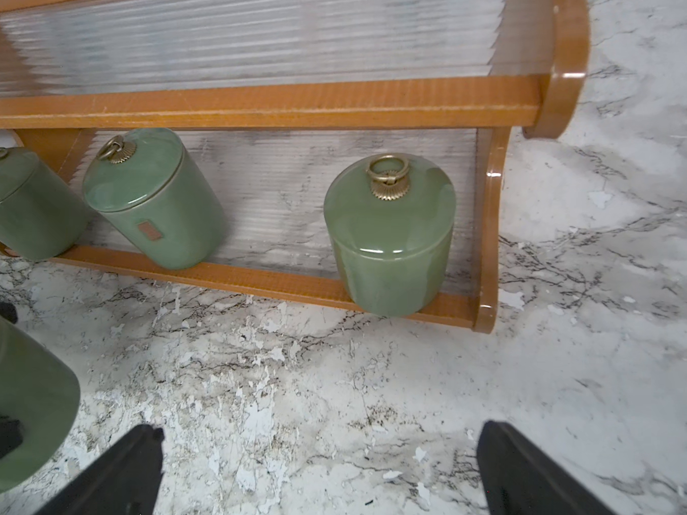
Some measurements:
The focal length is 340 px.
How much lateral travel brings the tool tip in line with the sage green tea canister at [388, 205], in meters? My estimate is 0.036 meters right.
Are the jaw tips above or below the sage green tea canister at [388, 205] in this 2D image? In the 2D image, the jaw tips are below the sage green tea canister at [388, 205].
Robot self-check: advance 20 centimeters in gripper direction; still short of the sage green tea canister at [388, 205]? Nope.
